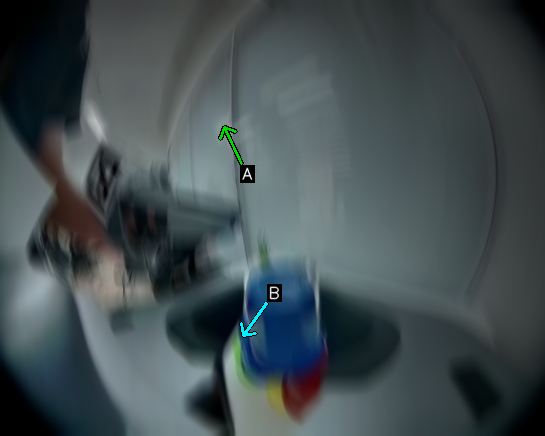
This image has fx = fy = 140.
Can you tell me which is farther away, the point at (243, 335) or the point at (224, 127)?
The point at (224, 127).

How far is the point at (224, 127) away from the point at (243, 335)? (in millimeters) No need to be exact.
1035mm.

